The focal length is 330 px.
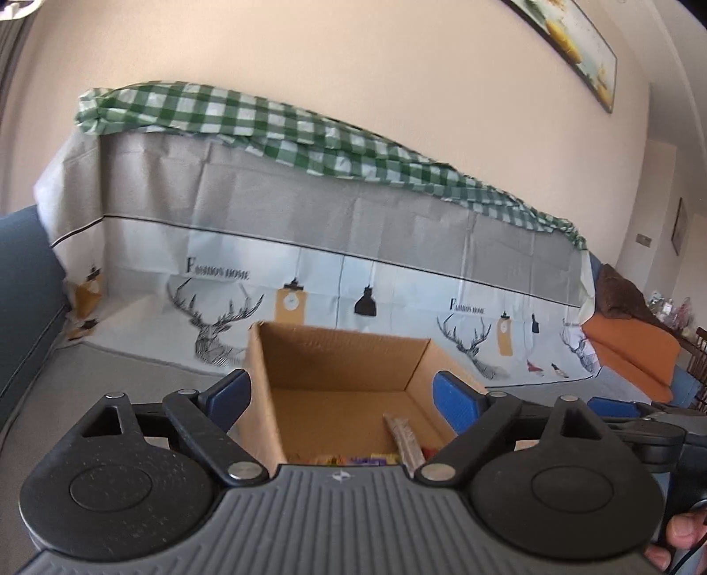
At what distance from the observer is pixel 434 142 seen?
2.710 feet

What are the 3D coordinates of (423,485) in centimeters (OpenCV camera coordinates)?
(1.6, 3.9, 5.8)

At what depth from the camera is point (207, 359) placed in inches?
19.30

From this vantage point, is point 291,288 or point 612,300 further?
point 612,300

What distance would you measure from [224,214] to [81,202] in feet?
0.92

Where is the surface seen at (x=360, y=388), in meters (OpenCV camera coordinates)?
(0.026, 0.144, 0.499)

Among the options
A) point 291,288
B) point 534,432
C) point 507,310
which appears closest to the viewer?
point 534,432

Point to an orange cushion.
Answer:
[632,349]

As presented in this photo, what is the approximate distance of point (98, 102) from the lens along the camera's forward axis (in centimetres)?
38.2

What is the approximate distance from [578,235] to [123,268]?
4.824ft

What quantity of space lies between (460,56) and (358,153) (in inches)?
22.52

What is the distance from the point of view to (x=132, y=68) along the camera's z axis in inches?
20.35

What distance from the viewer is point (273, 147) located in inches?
22.49

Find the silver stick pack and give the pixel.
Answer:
(404, 436)

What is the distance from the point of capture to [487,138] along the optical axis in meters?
0.89

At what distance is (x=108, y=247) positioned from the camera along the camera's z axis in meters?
0.48

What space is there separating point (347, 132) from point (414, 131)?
24.9cm

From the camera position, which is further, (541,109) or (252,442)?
(541,109)

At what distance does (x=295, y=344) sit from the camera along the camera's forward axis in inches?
16.76
